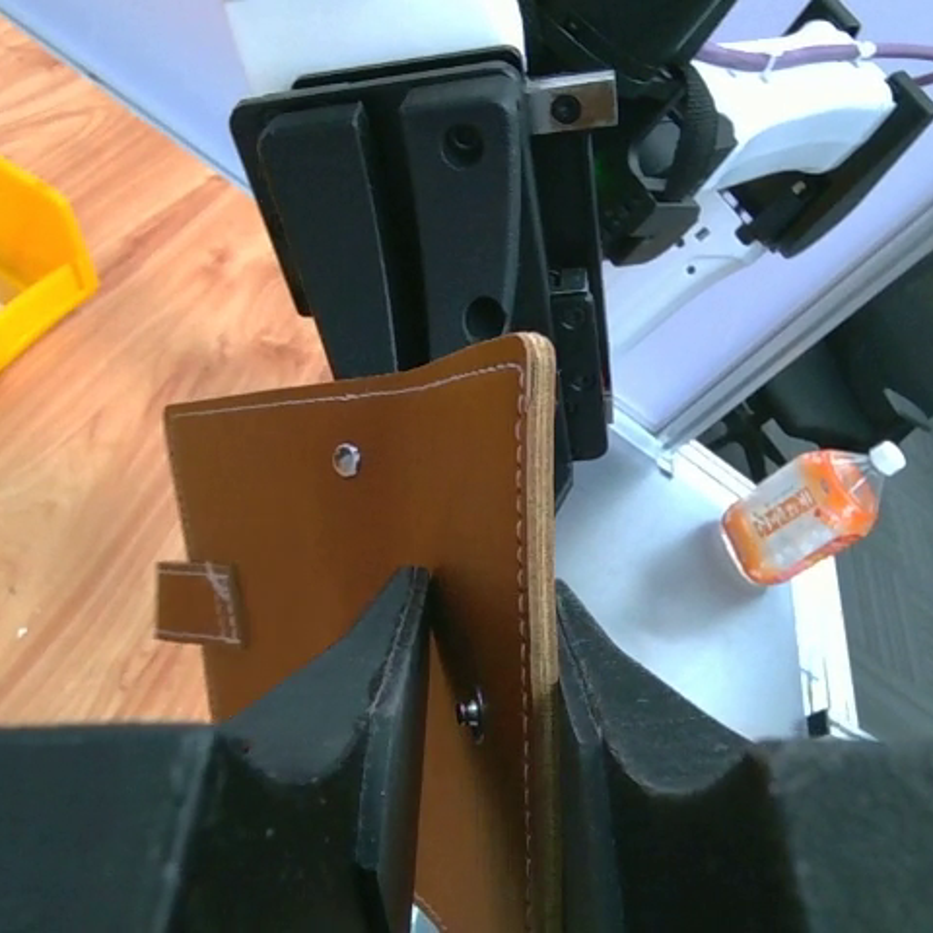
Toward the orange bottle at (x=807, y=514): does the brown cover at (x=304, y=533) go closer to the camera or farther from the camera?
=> Farther
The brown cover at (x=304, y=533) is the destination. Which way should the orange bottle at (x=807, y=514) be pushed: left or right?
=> Left
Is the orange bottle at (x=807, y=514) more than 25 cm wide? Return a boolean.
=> False
